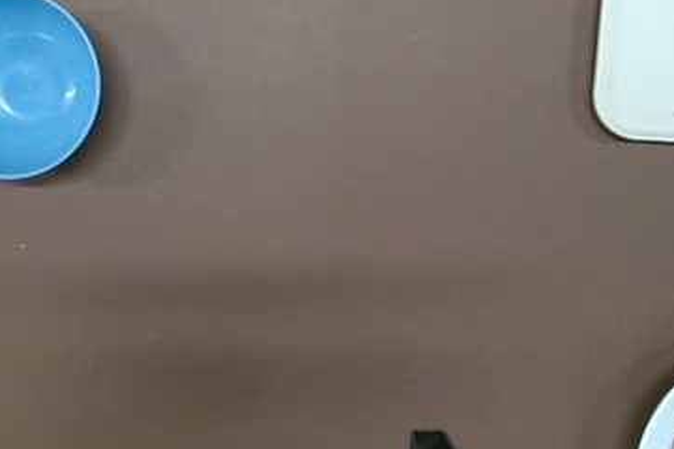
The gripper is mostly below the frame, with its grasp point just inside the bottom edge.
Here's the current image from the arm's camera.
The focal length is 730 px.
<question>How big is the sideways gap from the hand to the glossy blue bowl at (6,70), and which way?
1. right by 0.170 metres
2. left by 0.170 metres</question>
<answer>2.</answer>
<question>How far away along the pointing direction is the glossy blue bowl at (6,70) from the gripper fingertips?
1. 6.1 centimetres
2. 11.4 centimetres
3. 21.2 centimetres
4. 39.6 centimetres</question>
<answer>4.</answer>
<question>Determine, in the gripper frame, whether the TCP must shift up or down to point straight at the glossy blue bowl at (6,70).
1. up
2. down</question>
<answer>1.</answer>
